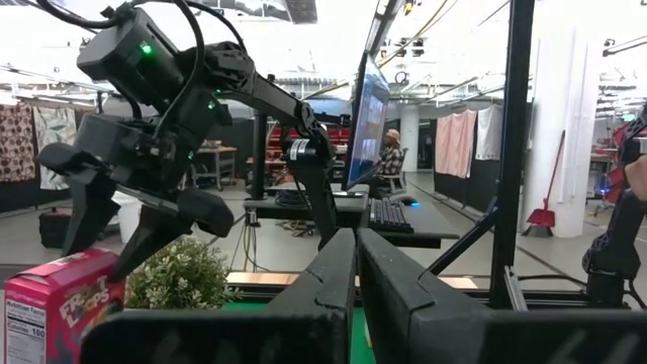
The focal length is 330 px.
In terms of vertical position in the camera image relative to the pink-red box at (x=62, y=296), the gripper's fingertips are further up.
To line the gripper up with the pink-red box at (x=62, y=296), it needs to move 21.0 centimeters to the left.
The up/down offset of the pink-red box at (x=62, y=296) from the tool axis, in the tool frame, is 10.8 centimeters down.
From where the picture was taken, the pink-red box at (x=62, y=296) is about 24.5 centimeters away.
